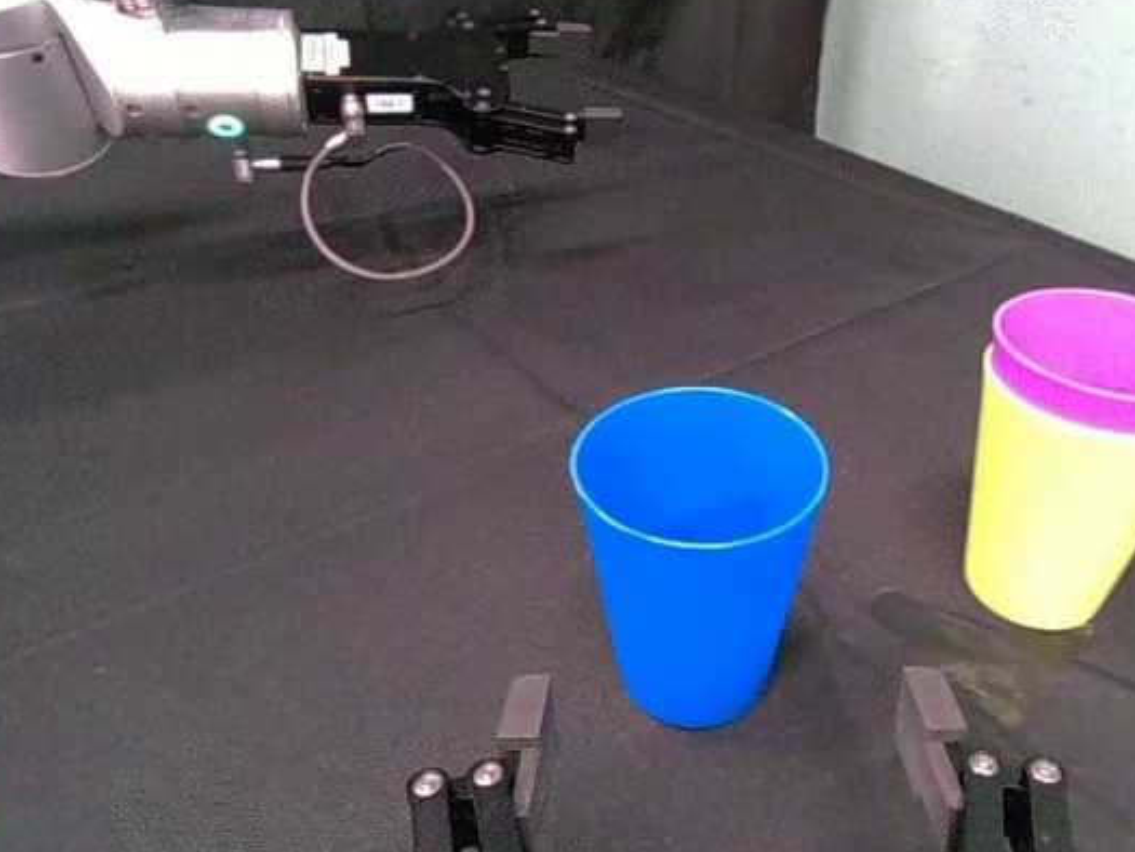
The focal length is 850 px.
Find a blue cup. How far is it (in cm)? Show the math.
Position in the image: (699, 485)
Opposite edges: (681, 390), (756, 701)
Size in the image = √((756 - 681)² + (701 - 390)²) = 320 px
Physical size ≈ 9.1 cm
Depth = focal length · physical size / size in the image = 850 · 9.1 / 320 = 24.2 cm
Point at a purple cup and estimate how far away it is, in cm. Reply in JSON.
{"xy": [1118, 362], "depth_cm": 26.2}
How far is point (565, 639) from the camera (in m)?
0.27
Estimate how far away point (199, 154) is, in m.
0.63
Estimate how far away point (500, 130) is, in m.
0.41
